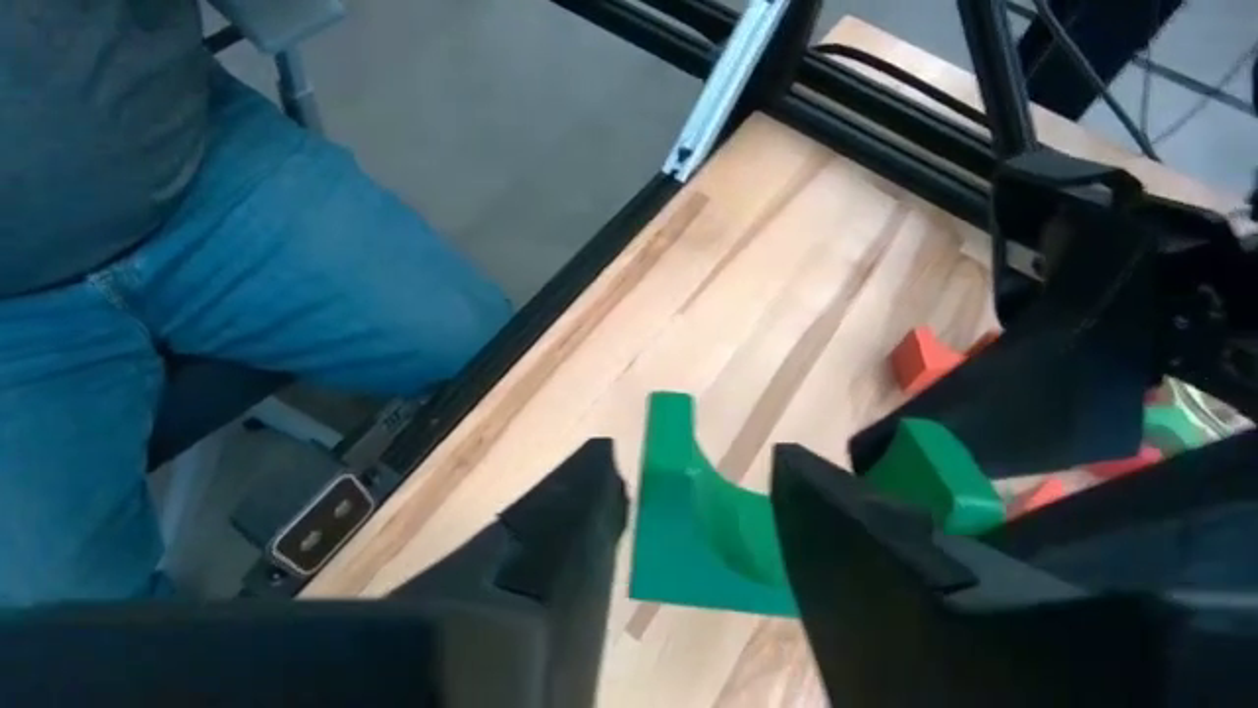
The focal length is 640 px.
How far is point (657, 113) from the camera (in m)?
1.669
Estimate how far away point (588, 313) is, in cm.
38.8
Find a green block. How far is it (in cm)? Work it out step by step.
Pixel: (928, 474)
Endpoints: (890, 444), (1003, 519)
Size in the image = sqrt((1003 - 890)^2 + (519 - 444)^2) = 136 px
Real size: about 2.3 cm
Depth = focal length * real size / size in the image = 640 * 2.3 / 136 = 10.8 cm
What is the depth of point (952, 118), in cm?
49.9
